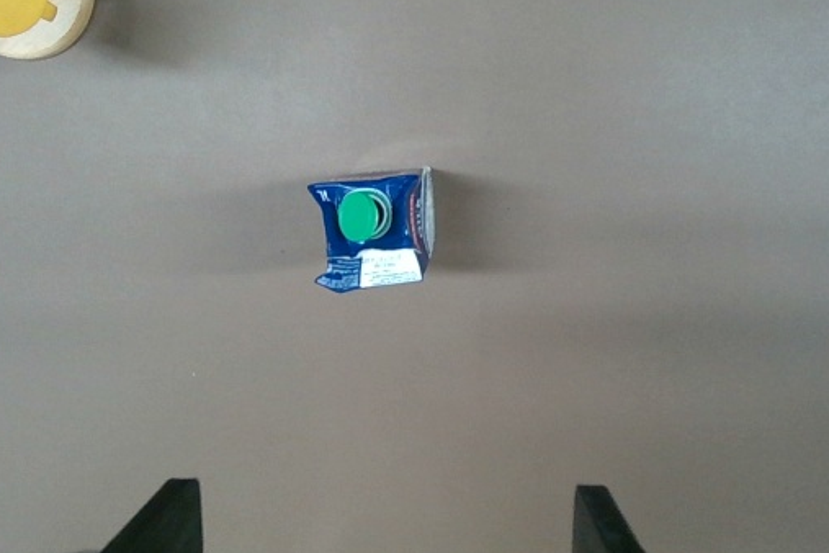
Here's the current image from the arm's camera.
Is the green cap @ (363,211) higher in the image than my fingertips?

yes

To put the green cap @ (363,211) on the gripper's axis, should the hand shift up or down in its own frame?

up

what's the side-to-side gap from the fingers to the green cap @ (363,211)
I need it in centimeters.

3.0 centimeters to the left

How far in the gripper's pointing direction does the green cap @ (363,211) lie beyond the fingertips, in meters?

0.230 meters

